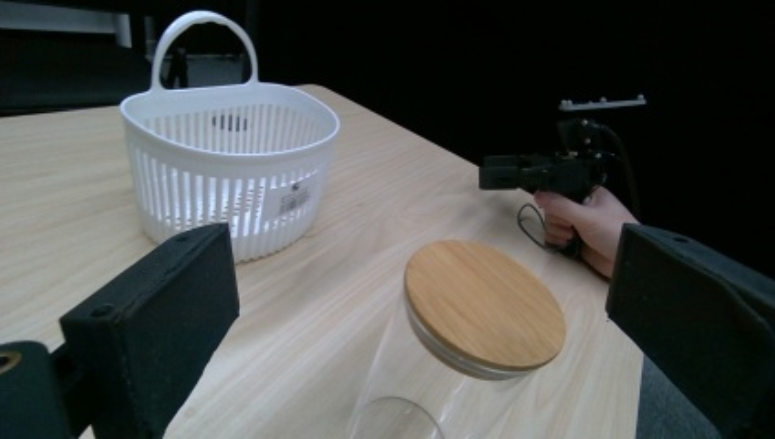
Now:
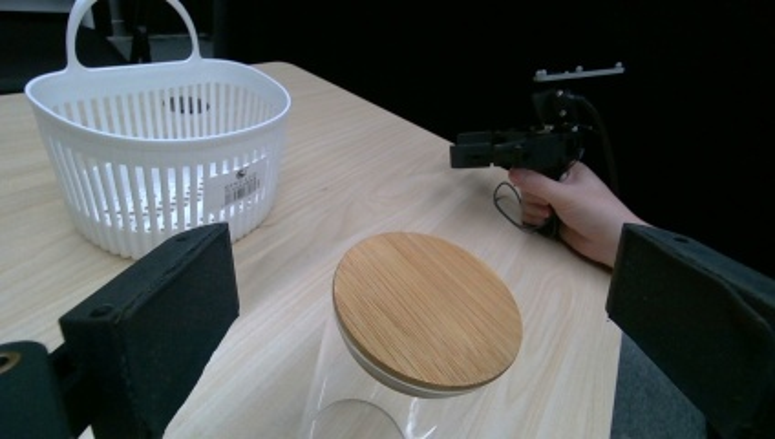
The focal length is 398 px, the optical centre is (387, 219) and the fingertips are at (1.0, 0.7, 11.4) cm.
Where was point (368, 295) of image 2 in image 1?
[434, 290]
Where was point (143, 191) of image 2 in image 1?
[213, 199]
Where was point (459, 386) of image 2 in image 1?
[517, 367]
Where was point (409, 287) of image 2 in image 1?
[468, 285]
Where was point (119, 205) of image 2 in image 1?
[190, 211]
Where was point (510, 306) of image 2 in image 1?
[554, 306]
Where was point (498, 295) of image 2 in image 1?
[542, 297]
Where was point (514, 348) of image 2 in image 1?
[560, 340]
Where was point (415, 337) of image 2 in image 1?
[478, 326]
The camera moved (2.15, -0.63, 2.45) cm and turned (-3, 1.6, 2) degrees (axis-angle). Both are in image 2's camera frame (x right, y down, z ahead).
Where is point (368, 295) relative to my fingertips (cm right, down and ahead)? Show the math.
Match in image 1: (434, 290)
Lens distortion: small
Without the rotation = (434, 290) rotated by (3, -1.6, -2) degrees = (425, 267)
Parallax in x = 425 − 368 = 57 px
Pixels from centre = 425 − 387 = 38 px
Depth = (focal length × move right − pixels from centre × move ahead) ÷ parallax = (398 × 2.15 − 38 × 2.45) ÷ 57 = (855.7 − 93.1) ÷ 57 = 762.6 ÷ 57 = 13.4 cm
Right of the camera = (x − centre x) × depth ÷ focal length = (368 − 387) × 13.4 ÷ 398 = -0.6 cm
Down from the camera = (y − centre y) × depth ÷ focal length = (295 − 219) × 13.4 ÷ 398 = 2.6 cm
Offset = (right, down, depth) − fingertips = (-0.6, 2.6, 13.4) − (1.0, 0.7, 11.4) = (-1.6, 1.9, 2.0) cm
Between the fingers? no
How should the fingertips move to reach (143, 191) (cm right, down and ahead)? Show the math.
Match in image 1: (213, 199)
Lens distortion: small
Without the rotation = (213, 199) rotated by (3, -1.6, -2) degrees = (198, 184)
Parallax in x = 198 − 143 = 55 px
Pixels from centre = 198 − 387 = -189 px
Depth = (focal length × move right − pixels from centre × move ahead) ÷ parallax = (398 × 2.15 − (-189) × 2.45) ÷ 55 = (855.7 − (-463.05)) ÷ 55 = 1318.75 ÷ 55 = 24.0 cm
Right of the camera ≈ -14.9 cm
Down from the camera ≈ -1.8 cm
Offset = (right, down, depth) − fingertips = (-14.9, -1.8, 24.0) − (1.0, 0.7, 11.4) = (-15.9, -2.5, 12.6) cm
Between the fingers? no
